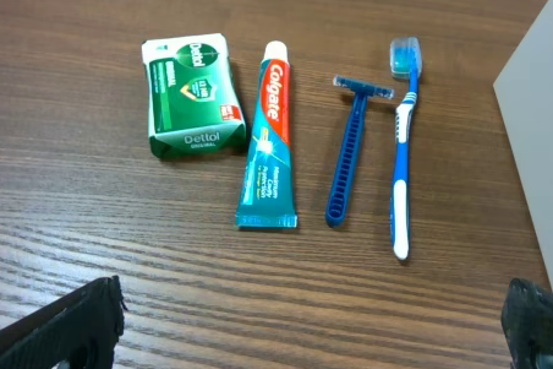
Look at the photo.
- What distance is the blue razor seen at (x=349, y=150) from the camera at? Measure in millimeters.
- It's roughly 260 mm from the lens.
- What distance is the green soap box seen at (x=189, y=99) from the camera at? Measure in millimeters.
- It's roughly 241 mm from the lens.
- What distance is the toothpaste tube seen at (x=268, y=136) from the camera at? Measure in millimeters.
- It's roughly 247 mm from the lens.
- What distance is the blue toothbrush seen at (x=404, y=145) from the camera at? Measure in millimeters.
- It's roughly 265 mm from the lens.
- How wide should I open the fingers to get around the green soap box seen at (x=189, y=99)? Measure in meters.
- About 0.051 m, judging by the image.
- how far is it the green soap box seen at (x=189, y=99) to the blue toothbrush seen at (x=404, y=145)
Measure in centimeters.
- ~14.1 cm
